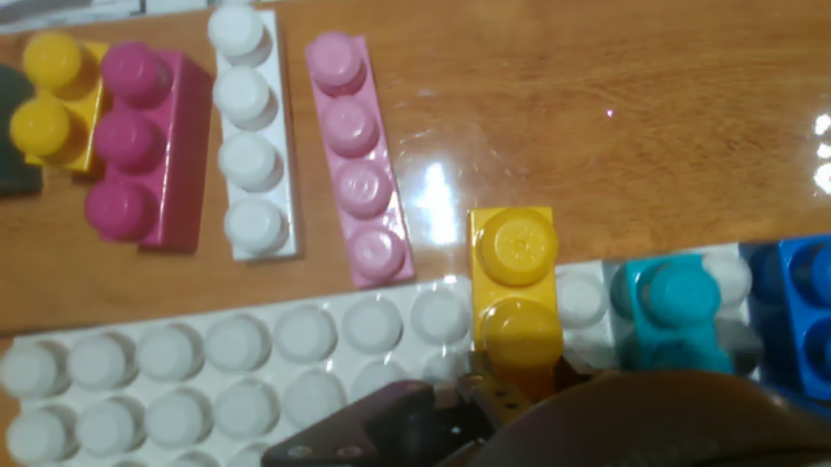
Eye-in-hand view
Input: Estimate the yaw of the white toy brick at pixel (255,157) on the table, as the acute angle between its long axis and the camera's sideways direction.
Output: About 84°.
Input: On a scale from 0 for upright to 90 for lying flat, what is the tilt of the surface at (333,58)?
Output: About 87°.
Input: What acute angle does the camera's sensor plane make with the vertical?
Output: About 85°.
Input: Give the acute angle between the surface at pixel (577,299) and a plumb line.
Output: About 77°.
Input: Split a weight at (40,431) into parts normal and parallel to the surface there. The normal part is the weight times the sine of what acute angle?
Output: About 80°.
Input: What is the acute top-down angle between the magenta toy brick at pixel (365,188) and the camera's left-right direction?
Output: About 78°.
